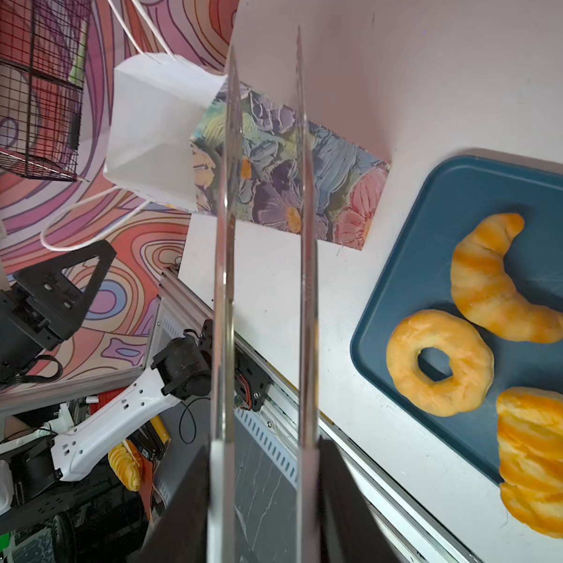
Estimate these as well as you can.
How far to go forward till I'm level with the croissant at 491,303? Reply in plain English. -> The fingertips would come level with the croissant at 491,303 after a forward move of 0.194 m.
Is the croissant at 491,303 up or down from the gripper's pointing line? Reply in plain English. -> In the gripper's frame, pointing straight at the croissant at 491,303 requires the gripper to move down.
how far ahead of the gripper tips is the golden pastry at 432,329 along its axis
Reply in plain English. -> The along-axis distance from the fingertips to the golden pastry at 432,329 works out to 0.223 m.
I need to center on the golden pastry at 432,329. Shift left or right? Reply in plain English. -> With respect to the fingers, the golden pastry at 432,329 is located on the right.
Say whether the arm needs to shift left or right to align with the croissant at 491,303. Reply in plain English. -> For alignment with the croissant at 491,303, the direction of travel is right.
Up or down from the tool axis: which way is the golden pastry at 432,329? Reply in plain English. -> In the gripper's own frame, pointing straight at the golden pastry at 432,329 requires the gripper to move down.
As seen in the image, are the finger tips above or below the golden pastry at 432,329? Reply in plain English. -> In the image, the finger tips are below the golden pastry at 432,329.
